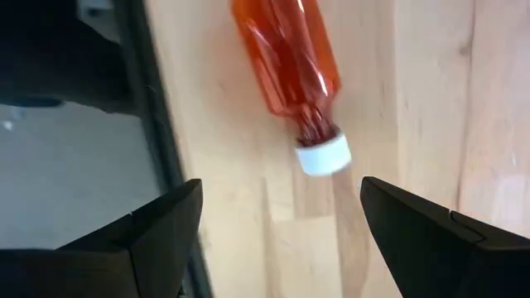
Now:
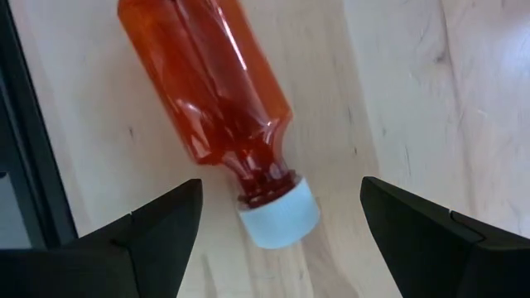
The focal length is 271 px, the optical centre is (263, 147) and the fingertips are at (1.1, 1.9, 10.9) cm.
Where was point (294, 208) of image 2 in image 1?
[333, 151]
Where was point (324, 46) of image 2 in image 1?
[373, 34]
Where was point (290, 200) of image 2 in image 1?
[331, 146]
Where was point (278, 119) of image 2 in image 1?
[332, 91]
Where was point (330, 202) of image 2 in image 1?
[358, 150]
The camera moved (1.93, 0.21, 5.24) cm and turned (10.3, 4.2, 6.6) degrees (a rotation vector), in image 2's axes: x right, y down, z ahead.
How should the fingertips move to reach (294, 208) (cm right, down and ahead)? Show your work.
Match in image 1: (333, 151)
Lens distortion: small
With the camera's turn undone = (333, 151) rotated by (-10.3, -4.2, -6.6) degrees = (316, 193)
Disparity in x = 316 - 294 = 22 px
Pixels from centre = 316 - 263 = 53 px
Depth = (focal length · move right - pixels from centre · move ahead) / disparity = (271 · 1.93 - 53 · 5.24) / 22 = (523.03 - 277.72) / 22 = 245.31 / 22 = 11.2 cm
Right of the camera = (x - centre x) · depth / focal length = (294 - 263) · 11.2 / 271 = 1.3 cm
Down from the camera = (y - centre y) · depth / focal length = (208 - 147) · 11.2 / 271 = 2.5 cm
Offset = (right, down, depth) - fingertips = (1.3, 2.5, 11.2) - (1.1, 1.9, 10.9) = (0.2, 0.6, 0.3) cm
Would closing now pinch that exact spot? yes
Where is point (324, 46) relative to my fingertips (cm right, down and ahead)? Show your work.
Match in image 1: (373, 34)
Lens distortion: small
With the camera's turn undone = (373, 34) rotated by (-10.3, -4.2, -6.6) degrees = (335, 80)
Disparity in y = 80 - 46 = 34 px
Pixels from centre = 80 - 147 = -67 px
Depth = (focal length · move down - pixels from centre · move ahead) / disparity = (271 · 0.21 - (-67) · 5.24) / 34 = (56.91 - (-351.08)) / 34 = 407.99 / 34 = 12.0 cm
Right of the camera = (x - centre x) · depth / focal length = (324 - 263) · 12.0 / 271 = 2.7 cm
Down from the camera = (y - centre y) · depth / focal length = (46 - 147) · 12.0 / 271 = -4.5 cm
Offset = (right, down, depth) - fingertips = (2.7, -4.5, 12.0) - (1.1, 1.9, 10.9) = (1.6, -6.4, 1.1) cm
Would closing now pinch that exact spot? no
